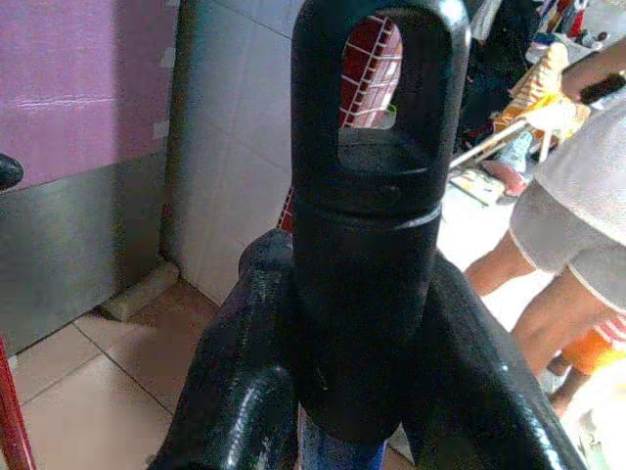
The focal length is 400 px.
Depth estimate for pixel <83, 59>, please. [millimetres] Close to 595 mm.
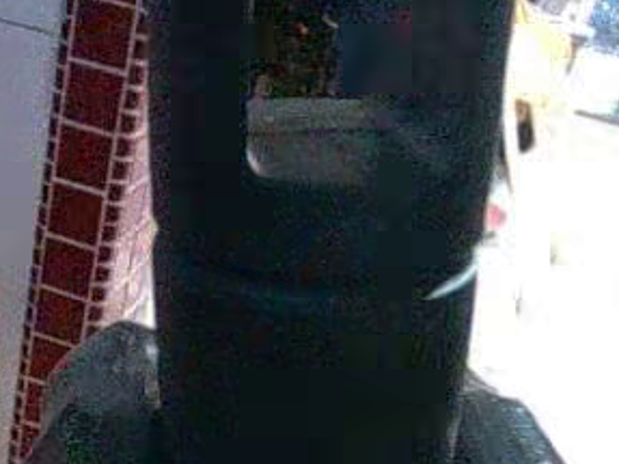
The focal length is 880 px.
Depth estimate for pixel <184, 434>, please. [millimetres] Close to 63 mm.
